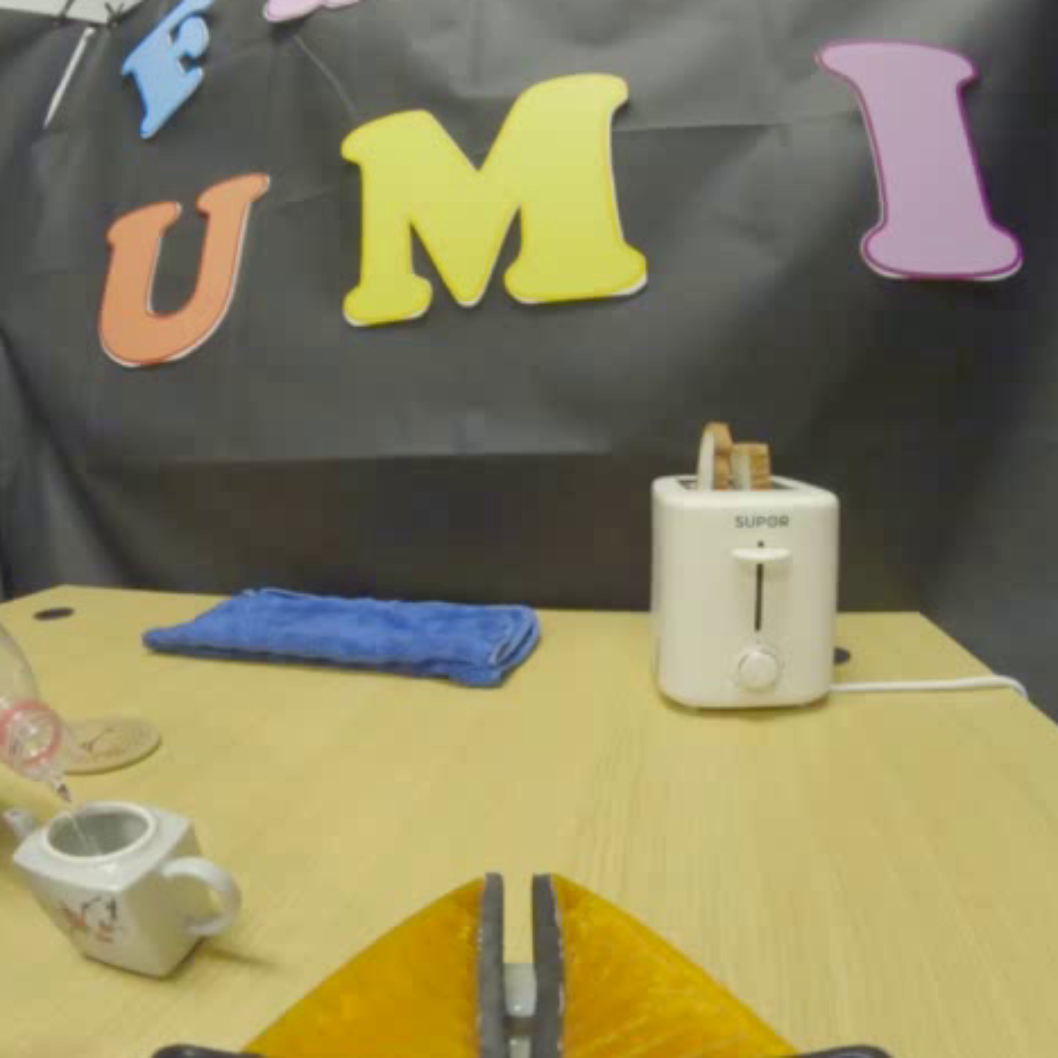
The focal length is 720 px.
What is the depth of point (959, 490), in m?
0.590
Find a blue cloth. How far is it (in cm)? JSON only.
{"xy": [424, 640], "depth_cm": 59.5}
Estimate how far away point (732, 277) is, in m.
0.610
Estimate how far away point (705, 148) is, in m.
0.593
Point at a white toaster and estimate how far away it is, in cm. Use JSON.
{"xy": [748, 542], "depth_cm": 44.7}
